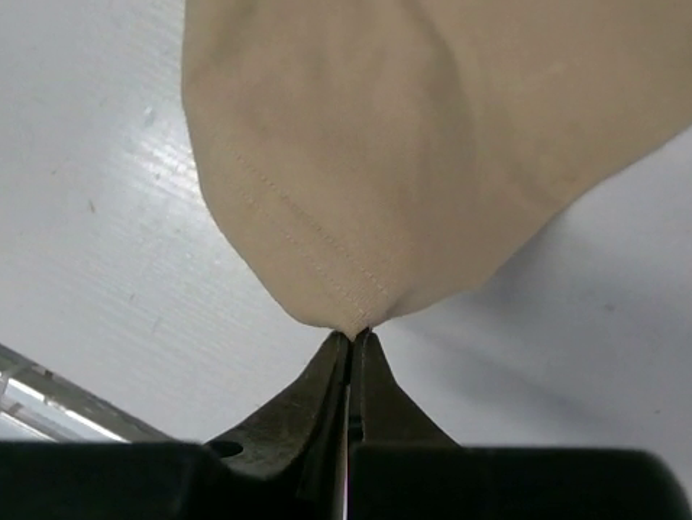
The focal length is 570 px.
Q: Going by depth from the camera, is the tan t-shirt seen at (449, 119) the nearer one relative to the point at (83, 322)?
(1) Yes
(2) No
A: (1)
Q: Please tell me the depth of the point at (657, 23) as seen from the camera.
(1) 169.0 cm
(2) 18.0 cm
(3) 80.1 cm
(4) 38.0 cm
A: (2)
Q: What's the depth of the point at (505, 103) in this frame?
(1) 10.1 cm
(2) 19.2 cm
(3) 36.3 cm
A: (2)
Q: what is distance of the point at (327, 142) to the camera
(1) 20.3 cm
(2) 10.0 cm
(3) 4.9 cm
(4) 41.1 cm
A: (1)
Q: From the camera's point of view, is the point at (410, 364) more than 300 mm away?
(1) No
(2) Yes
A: (1)
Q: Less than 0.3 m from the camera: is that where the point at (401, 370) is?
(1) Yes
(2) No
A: (1)
